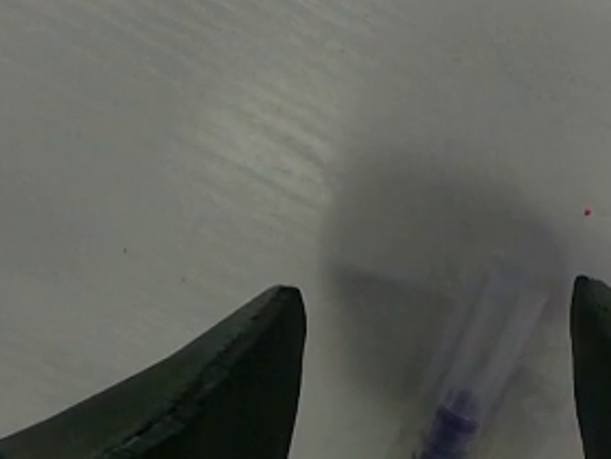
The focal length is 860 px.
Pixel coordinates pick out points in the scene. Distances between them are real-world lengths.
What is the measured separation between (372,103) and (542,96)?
0.098 feet

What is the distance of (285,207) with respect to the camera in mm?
163

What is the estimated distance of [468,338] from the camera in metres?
0.164

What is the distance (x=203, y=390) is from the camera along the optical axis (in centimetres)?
10.0

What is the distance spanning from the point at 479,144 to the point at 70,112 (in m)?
0.075

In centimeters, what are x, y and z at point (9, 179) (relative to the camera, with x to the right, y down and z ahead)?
(-5.5, -1.0, 17.4)

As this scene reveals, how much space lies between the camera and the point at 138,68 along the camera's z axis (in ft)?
0.526

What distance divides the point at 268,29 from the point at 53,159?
0.161ft

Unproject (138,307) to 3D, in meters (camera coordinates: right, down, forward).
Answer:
(-0.032, 0.015, 0.178)

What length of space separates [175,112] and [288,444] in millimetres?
63

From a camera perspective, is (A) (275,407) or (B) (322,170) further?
(B) (322,170)

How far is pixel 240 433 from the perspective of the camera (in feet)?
0.355

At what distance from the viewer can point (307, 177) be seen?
0.160 meters

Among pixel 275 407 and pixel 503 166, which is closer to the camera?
pixel 275 407

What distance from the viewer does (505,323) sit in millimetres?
161

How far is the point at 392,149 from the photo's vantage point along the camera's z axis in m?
0.154

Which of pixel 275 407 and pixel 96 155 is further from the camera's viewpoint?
pixel 96 155

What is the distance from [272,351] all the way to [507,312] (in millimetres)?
55

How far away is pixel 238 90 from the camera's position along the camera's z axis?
15.7cm

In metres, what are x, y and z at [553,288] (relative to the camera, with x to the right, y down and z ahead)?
(0.046, 0.011, 0.157)

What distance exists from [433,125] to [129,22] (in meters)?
0.057
